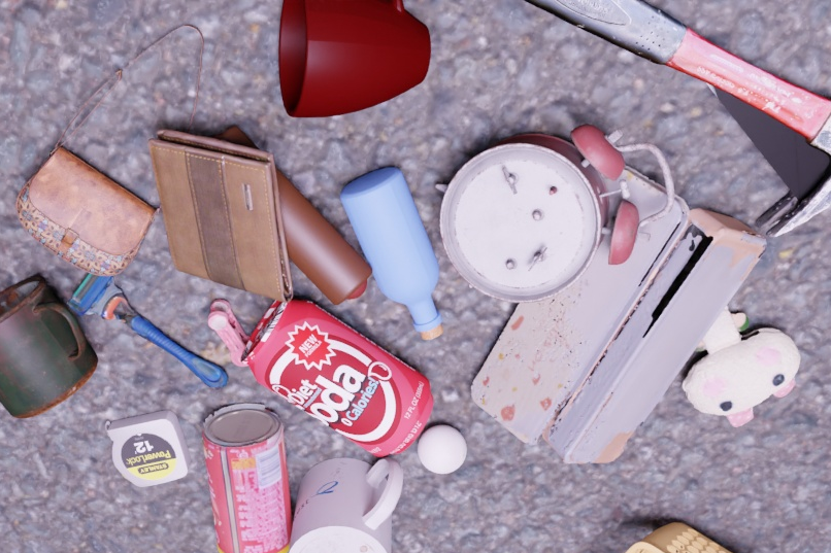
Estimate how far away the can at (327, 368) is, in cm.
73.4
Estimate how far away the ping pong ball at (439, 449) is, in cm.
78.0
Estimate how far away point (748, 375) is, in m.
0.704
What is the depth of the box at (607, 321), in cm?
72.0
